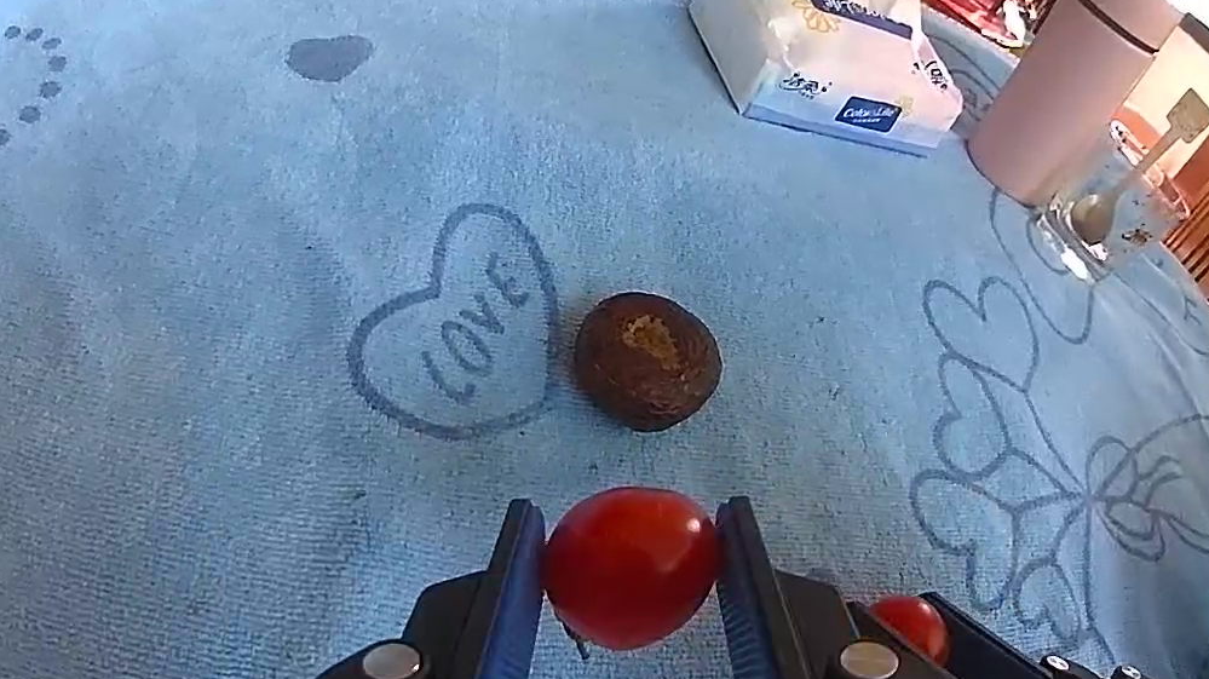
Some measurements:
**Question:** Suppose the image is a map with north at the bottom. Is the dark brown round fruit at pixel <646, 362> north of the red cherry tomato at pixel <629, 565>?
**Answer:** no

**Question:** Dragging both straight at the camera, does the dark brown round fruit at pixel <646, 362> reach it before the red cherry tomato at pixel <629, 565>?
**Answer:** no

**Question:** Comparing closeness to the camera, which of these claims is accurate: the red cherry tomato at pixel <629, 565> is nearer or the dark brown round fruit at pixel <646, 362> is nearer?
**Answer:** the red cherry tomato is nearer

